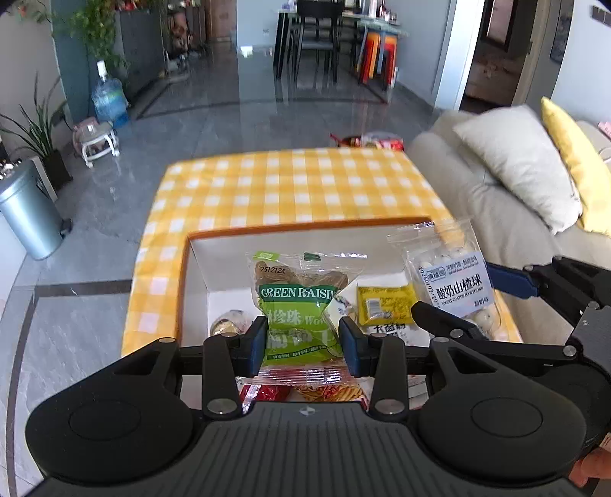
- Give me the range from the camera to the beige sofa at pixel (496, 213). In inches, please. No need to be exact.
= 22
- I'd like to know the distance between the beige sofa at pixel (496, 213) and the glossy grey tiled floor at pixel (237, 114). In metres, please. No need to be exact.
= 1.72
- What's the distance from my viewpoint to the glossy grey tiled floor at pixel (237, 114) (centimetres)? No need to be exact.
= 174
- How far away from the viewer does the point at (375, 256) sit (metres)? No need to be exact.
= 0.36
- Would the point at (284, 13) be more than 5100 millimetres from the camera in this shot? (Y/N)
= N
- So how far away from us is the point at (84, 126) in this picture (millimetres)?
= 1222
